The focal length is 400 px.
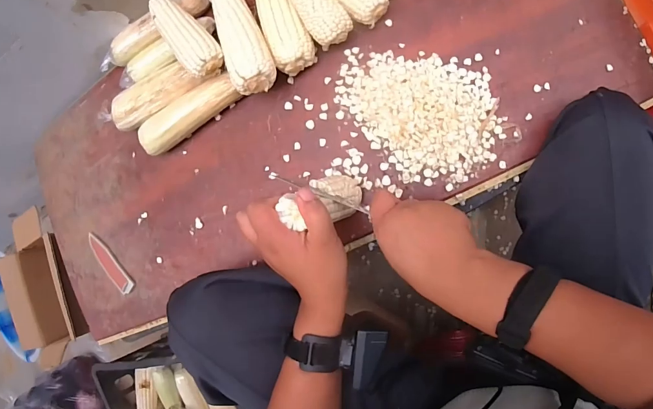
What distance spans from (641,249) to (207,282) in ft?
1.479

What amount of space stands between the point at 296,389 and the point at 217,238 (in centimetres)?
23.9

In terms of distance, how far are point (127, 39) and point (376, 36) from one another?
0.356m

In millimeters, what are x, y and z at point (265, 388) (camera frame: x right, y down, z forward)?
(-66, 195, 384)

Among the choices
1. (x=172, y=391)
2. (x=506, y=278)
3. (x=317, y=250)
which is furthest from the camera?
(x=172, y=391)

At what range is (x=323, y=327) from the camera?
1.171ft

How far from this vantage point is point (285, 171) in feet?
1.594

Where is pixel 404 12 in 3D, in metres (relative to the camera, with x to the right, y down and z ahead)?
(0.094, -0.234, 0.436)

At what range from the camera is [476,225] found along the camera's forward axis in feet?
2.265

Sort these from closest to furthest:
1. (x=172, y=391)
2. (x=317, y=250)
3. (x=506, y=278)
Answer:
(x=506, y=278) < (x=317, y=250) < (x=172, y=391)

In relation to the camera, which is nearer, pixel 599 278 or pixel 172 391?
pixel 599 278

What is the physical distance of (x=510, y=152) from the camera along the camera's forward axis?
0.420 metres

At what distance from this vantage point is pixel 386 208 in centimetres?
35.8

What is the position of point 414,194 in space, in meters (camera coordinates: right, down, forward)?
(0.101, -0.011, 0.450)

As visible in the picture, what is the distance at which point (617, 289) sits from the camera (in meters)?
0.302

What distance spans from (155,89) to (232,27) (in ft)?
0.457

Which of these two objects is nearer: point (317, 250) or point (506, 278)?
point (506, 278)

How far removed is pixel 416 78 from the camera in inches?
17.03

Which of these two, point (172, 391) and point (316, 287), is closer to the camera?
point (316, 287)

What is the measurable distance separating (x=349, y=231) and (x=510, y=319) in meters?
0.236

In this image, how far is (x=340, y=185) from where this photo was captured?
41.9cm

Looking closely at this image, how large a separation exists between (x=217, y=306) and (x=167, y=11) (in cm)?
35.9

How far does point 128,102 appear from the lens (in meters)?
0.478
